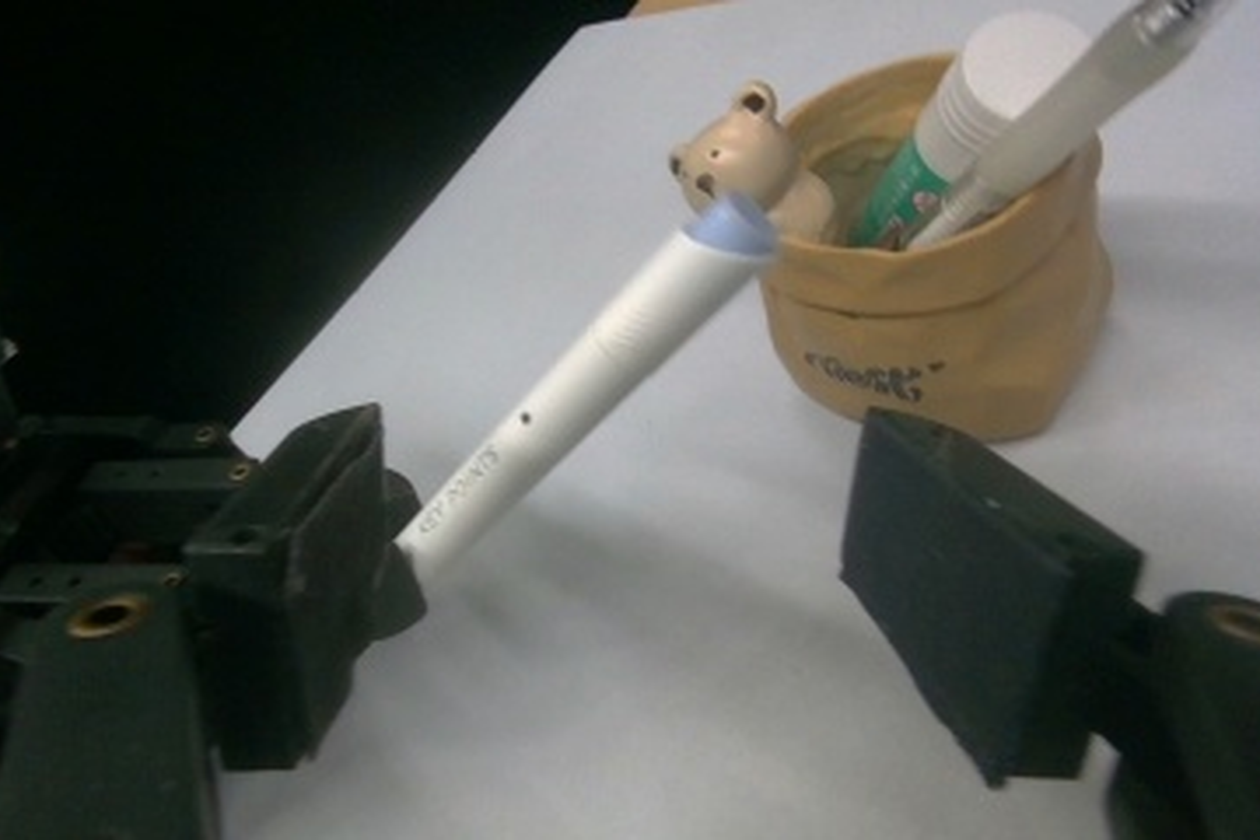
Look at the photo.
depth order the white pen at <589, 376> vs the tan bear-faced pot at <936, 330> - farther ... the tan bear-faced pot
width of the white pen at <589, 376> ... 1.1 centimeters
